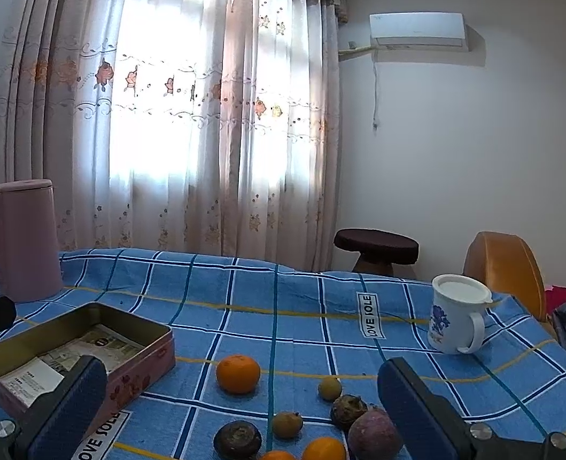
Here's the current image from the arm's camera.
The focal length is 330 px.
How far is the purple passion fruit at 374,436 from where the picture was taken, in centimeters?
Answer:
Around 21.9 centimeters.
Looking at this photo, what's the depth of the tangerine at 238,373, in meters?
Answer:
The camera is 0.313 meters from the tangerine at 238,373.
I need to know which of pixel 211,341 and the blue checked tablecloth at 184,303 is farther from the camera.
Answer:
Farther: the blue checked tablecloth at 184,303
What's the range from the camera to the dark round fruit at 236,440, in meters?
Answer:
Approximately 0.225 meters.
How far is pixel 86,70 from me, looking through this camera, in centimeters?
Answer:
Approximately 100.7 centimeters.
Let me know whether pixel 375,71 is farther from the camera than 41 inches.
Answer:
Yep.
